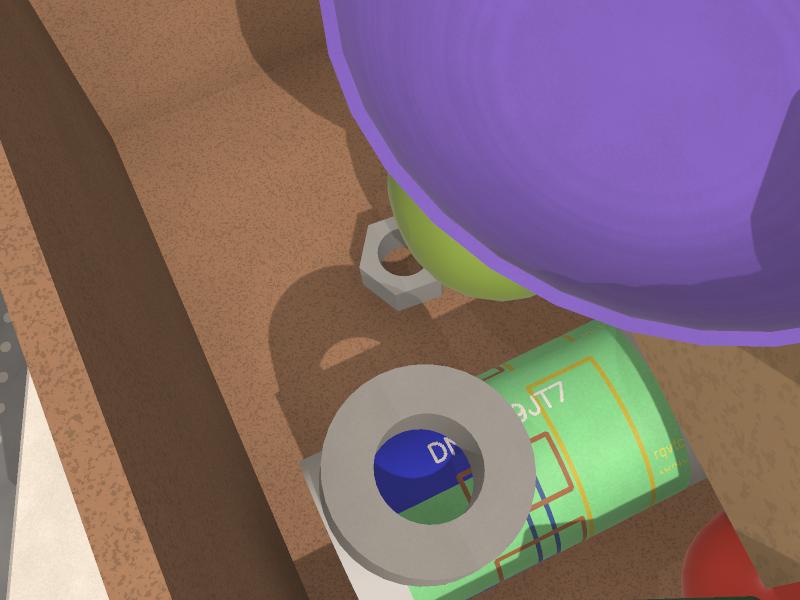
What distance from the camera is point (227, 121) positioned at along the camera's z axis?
43.8 cm

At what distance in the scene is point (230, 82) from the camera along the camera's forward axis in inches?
17.38

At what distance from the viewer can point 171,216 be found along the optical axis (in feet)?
1.384

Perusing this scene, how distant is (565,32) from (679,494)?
0.187 m

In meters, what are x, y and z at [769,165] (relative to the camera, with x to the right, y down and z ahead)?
(0.091, -0.033, 0.248)

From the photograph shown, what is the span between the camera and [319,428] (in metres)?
0.384

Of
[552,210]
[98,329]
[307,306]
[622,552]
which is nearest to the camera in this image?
[98,329]

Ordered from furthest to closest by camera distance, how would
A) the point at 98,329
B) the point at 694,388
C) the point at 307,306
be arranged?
the point at 307,306 > the point at 694,388 > the point at 98,329

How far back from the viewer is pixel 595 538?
0.363m

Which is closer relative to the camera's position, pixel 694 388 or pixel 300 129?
pixel 694 388

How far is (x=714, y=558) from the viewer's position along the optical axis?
1.018 ft

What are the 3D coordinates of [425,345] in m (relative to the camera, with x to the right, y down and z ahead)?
(0.010, 0.018, 0.394)

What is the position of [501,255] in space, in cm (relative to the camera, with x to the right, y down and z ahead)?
(2.1, -0.9, 20.7)

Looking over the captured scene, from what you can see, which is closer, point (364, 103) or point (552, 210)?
point (364, 103)

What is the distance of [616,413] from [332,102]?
19.9 centimetres

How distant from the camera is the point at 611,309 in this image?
19.9cm

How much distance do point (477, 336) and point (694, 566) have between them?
0.121m

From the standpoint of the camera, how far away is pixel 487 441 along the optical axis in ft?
0.955

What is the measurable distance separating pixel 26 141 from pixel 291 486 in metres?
0.198

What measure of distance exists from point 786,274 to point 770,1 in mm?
82

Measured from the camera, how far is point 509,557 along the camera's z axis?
315 millimetres

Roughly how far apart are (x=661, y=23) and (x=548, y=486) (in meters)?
0.140
